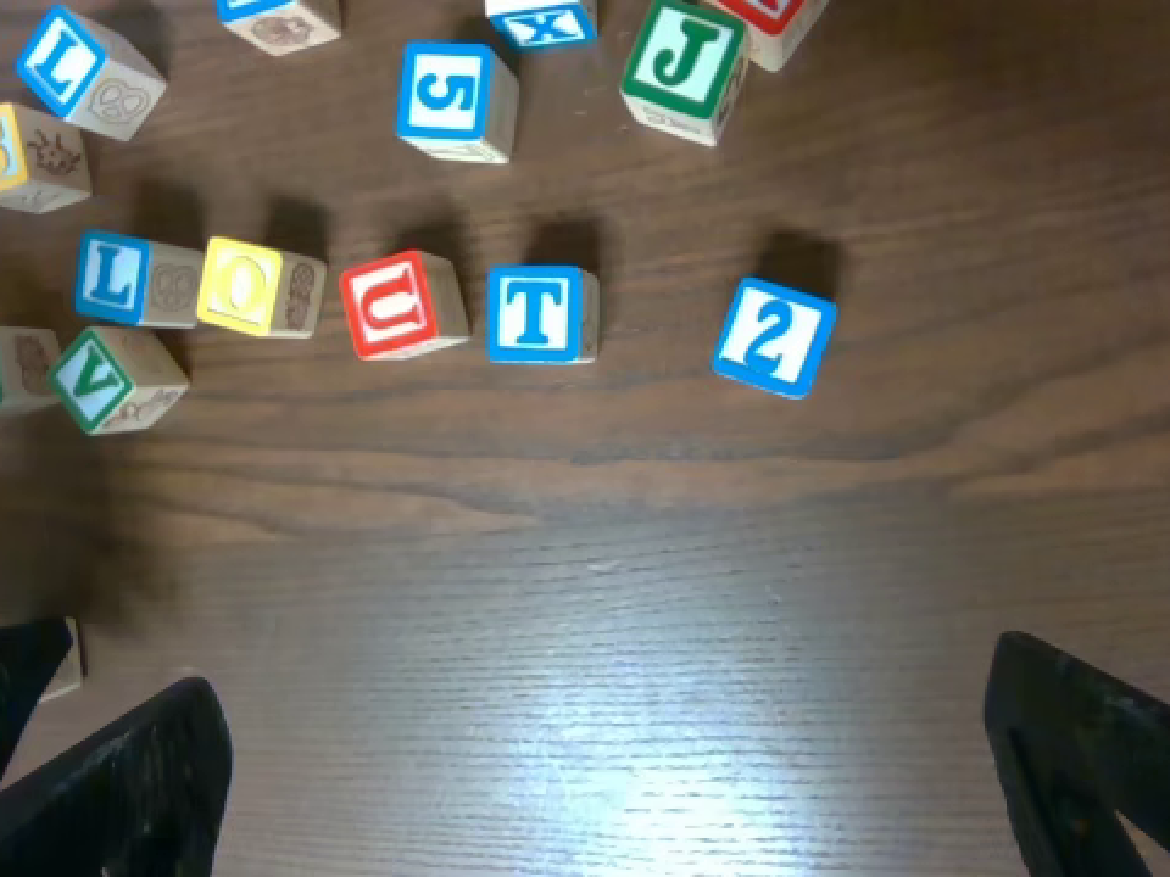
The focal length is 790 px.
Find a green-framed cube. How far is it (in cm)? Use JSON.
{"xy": [681, 84], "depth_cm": 23.4}
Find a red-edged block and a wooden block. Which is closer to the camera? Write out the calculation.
Red-edged block: at (400, 291), depth ≈ 25.9 cm
Wooden block: at (15, 144), depth ≈ 28.9 cm
Compare the depths: 25.9 < 28.9
Closer to the camera: red-edged block
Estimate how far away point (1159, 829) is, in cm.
6.8
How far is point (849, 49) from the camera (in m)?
0.251
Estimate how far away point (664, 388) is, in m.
0.274
